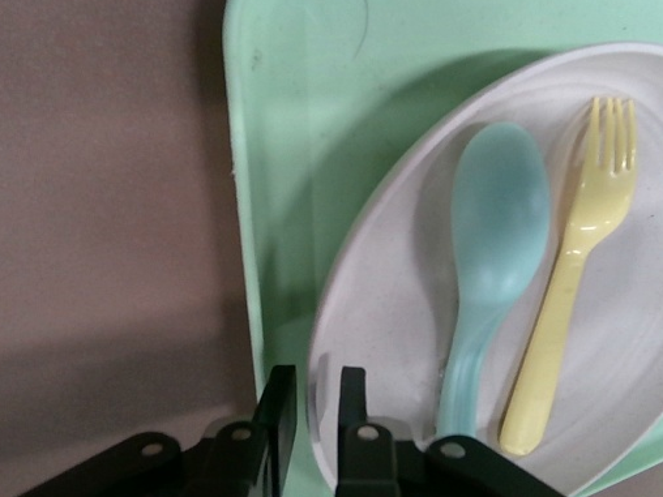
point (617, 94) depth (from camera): 0.161 m
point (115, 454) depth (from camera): 0.113 m
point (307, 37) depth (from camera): 0.130 m
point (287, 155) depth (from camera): 0.141 m
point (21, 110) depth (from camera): 0.117 m
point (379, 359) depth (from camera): 0.170 m
